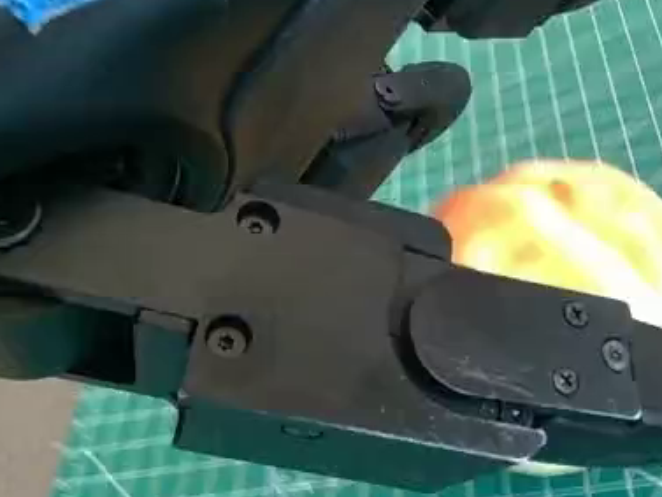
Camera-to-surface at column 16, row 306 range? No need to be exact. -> 7 cm
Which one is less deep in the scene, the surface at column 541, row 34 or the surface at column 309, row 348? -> the surface at column 309, row 348
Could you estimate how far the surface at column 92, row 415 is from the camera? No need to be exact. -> 23 cm
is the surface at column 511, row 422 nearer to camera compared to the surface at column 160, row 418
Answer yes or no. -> yes
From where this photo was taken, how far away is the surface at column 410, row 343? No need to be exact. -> 8 cm
